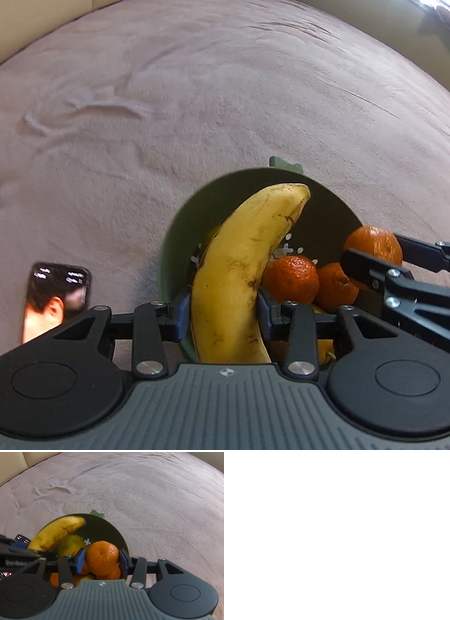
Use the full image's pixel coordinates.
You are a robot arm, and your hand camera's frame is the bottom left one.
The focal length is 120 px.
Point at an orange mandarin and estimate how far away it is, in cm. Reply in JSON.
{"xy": [102, 557], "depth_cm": 12.7}
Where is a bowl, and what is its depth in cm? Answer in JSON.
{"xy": [104, 526], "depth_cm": 24.8}
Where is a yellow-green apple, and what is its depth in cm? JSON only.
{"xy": [71, 545], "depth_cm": 23.2}
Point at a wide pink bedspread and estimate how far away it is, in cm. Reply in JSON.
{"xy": [136, 479], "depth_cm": 48.6}
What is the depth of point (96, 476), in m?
0.513
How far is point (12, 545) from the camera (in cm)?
15.0
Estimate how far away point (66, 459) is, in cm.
69.9
